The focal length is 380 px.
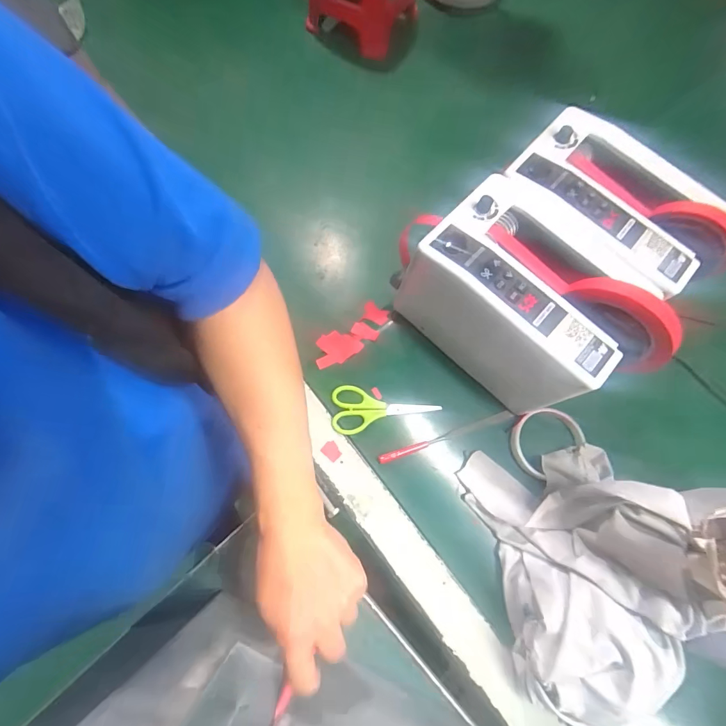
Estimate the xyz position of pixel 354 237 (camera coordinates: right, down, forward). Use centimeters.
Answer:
(-3.1, -49.0, 149.8)

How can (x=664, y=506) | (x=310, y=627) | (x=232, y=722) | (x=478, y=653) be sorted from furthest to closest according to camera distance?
(x=478, y=653) > (x=664, y=506) > (x=232, y=722) > (x=310, y=627)

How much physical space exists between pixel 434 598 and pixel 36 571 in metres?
0.350

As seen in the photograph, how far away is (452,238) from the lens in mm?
376

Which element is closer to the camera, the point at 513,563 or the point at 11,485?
the point at 11,485

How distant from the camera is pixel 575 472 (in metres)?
0.424

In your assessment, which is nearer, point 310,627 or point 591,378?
point 310,627

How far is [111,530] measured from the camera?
23.3 cm

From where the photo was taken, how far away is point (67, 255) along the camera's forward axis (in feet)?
0.580

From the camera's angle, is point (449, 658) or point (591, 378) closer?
point (591, 378)

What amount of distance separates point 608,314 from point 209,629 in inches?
17.49

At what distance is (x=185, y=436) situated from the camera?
13.28 inches

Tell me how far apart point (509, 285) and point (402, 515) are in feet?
0.873

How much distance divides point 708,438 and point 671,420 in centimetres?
3.8

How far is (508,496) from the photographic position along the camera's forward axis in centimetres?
42.8

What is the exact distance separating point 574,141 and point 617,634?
47.9cm

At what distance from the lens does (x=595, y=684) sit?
12.86 inches

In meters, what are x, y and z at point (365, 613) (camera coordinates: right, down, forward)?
(0.003, 0.264, 0.403)

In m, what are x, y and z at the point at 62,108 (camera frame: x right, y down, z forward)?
(-0.122, -0.103, 0.155)

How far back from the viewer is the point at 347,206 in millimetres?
1505

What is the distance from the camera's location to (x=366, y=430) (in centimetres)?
44.9

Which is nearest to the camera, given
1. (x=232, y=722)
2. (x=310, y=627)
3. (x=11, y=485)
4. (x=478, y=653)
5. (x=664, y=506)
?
(x=11, y=485)

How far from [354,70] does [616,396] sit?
6.533 ft
